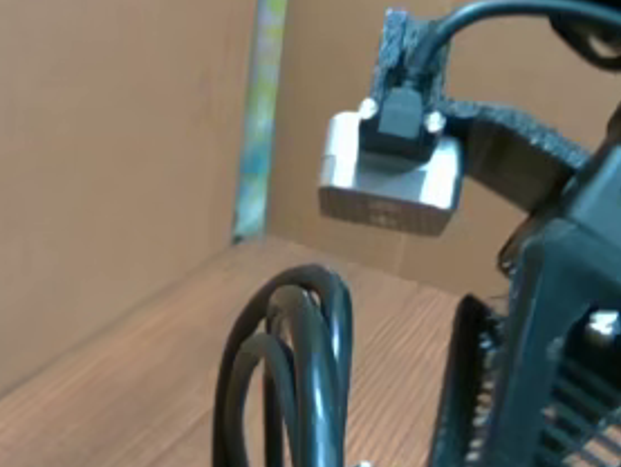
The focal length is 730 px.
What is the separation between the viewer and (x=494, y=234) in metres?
0.907

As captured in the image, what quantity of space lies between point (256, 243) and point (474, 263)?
30.2 cm

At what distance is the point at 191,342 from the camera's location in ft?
2.600

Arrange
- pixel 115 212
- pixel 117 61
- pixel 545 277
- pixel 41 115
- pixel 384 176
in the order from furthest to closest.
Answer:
pixel 115 212
pixel 117 61
pixel 41 115
pixel 384 176
pixel 545 277

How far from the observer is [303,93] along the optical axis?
968 mm

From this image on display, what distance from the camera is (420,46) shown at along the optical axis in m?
0.207

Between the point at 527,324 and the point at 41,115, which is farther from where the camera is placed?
the point at 41,115

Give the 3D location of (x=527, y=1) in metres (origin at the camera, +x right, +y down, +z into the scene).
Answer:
(0.063, -0.067, 0.210)

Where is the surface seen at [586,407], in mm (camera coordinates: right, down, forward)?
(60, 38, 155)

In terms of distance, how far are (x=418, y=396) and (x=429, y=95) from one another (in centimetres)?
59.0

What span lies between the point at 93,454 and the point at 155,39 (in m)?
0.399

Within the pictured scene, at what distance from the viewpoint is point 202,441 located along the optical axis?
65.5cm

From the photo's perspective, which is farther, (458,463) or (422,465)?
(422,465)

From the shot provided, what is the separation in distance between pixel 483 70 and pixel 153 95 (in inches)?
14.73

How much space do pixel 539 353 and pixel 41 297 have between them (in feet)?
2.040

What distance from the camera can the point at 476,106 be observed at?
20.2 cm

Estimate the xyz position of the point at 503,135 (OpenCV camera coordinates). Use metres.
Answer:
(0.054, -0.027, 0.203)

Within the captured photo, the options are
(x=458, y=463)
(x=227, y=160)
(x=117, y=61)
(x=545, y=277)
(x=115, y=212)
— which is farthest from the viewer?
(x=227, y=160)

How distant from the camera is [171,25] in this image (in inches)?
29.58

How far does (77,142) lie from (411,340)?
0.427 meters

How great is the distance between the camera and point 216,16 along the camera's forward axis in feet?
2.675

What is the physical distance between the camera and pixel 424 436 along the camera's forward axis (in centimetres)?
69.5

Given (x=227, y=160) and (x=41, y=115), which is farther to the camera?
(x=227, y=160)
